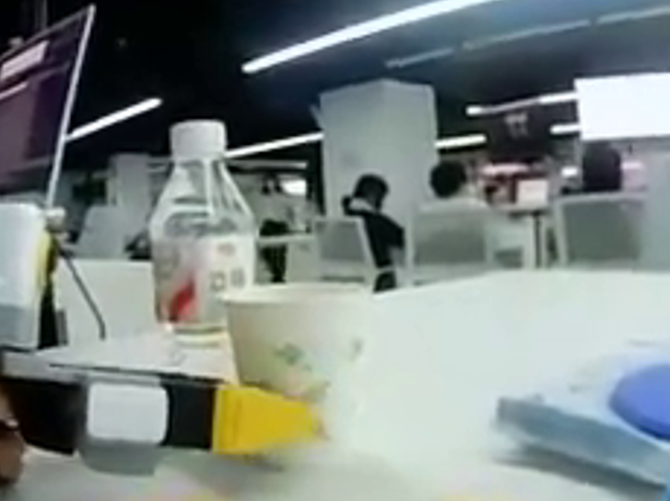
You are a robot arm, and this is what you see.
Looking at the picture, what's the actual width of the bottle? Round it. roughly 6 centimeters
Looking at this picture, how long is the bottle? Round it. Estimated 12 centimeters.
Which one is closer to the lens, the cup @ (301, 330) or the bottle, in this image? The nearer one is the cup.
